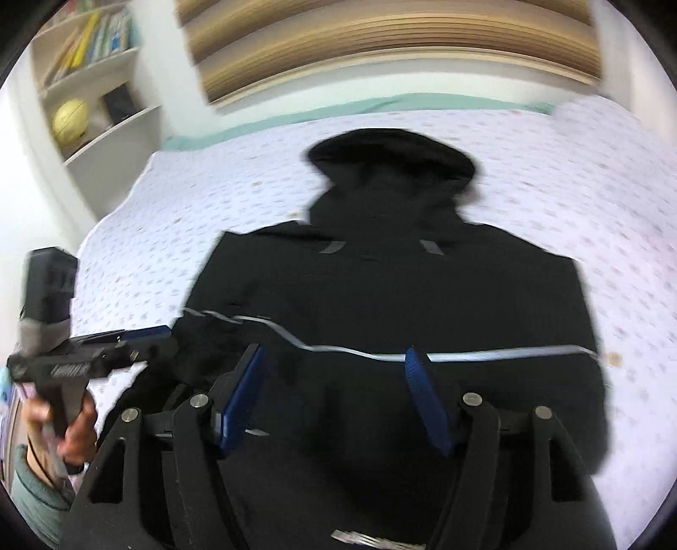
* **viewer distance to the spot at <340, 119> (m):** 0.700
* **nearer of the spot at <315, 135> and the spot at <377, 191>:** spot at <377, 191>
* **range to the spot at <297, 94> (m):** 0.768
